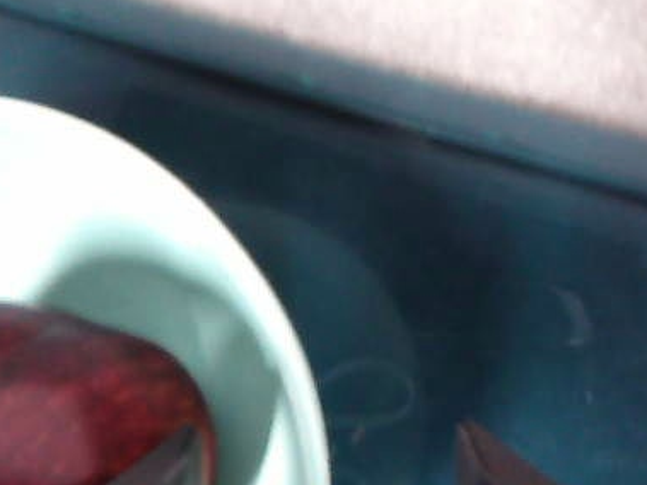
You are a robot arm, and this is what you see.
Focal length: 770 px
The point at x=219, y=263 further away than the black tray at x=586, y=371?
no

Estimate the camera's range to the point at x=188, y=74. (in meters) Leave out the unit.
0.16

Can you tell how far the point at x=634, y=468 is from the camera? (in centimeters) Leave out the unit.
14

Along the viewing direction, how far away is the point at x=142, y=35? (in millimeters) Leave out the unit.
164

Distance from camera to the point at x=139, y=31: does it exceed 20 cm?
no

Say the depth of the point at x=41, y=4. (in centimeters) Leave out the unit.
17

